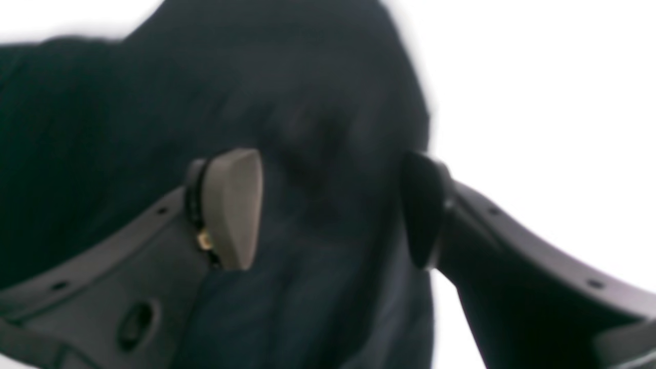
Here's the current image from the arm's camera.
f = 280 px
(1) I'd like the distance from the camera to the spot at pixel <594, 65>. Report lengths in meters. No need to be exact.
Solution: 0.20 m or so.
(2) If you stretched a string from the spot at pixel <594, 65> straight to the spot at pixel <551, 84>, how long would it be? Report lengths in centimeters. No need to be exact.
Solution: My estimate is 3 cm.
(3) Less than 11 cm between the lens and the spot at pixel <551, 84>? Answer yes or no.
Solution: no
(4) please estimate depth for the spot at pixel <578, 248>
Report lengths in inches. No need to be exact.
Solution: I'd estimate 8 in.
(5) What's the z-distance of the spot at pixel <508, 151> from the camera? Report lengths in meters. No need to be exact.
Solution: Looks like 0.20 m.
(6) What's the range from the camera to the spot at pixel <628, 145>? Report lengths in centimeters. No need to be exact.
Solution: I'd say 20 cm.
